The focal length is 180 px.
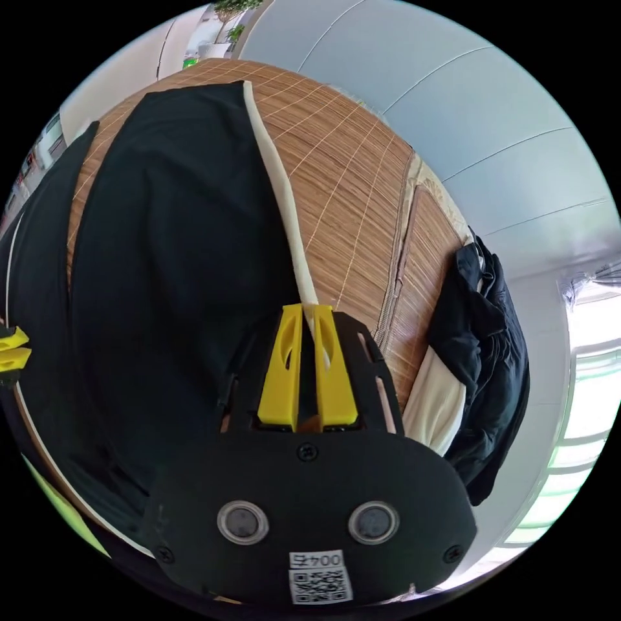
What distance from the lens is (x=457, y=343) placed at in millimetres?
244

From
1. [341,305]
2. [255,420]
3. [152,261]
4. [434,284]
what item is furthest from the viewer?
[434,284]

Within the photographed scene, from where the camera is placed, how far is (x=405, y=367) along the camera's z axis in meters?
0.27

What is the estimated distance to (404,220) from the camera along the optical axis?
0.30 metres

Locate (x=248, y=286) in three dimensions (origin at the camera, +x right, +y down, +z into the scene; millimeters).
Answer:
(-62, -29, 169)

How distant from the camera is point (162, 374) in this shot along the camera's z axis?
0.419ft

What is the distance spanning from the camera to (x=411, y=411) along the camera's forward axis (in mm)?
247

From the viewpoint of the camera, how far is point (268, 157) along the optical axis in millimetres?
183

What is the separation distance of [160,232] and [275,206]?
0.429ft

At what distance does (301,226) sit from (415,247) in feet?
0.79

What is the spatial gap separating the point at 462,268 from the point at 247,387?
0.51m

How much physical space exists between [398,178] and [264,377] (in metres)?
0.47

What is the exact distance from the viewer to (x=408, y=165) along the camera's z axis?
341 millimetres

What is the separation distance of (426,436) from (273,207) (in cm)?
39.4

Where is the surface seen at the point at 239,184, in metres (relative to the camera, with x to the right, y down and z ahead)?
(-0.086, -0.154, 0.170)

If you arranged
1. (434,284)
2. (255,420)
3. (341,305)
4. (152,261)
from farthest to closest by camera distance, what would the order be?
(434,284) → (341,305) → (152,261) → (255,420)

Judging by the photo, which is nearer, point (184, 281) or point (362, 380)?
point (362, 380)

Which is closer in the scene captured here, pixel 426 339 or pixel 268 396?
pixel 268 396

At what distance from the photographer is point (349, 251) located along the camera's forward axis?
0.23 meters

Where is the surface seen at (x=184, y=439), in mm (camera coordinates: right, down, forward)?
(-126, 122, 127)

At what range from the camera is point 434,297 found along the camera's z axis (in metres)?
0.32

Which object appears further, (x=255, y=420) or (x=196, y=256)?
(x=196, y=256)

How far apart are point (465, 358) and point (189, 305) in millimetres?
384
